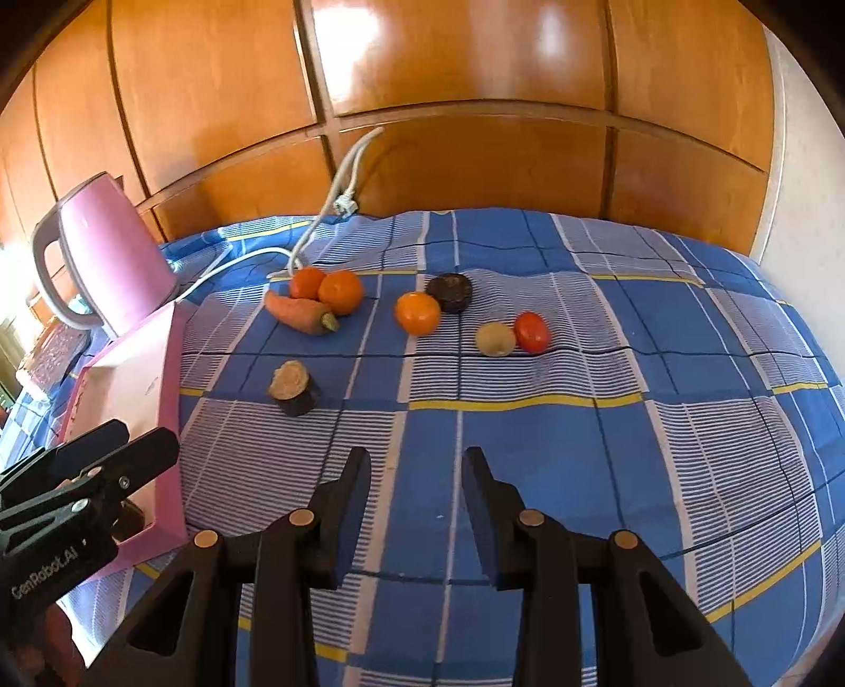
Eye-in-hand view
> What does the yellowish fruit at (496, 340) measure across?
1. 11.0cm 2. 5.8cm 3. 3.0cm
3
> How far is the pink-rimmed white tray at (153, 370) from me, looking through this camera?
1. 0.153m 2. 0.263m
2
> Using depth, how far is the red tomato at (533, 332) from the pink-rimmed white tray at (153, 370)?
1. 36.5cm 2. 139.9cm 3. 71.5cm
1
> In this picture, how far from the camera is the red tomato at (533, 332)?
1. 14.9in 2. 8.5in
2
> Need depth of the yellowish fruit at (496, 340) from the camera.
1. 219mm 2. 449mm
1
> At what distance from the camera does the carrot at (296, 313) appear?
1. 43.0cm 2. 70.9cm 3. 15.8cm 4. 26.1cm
4
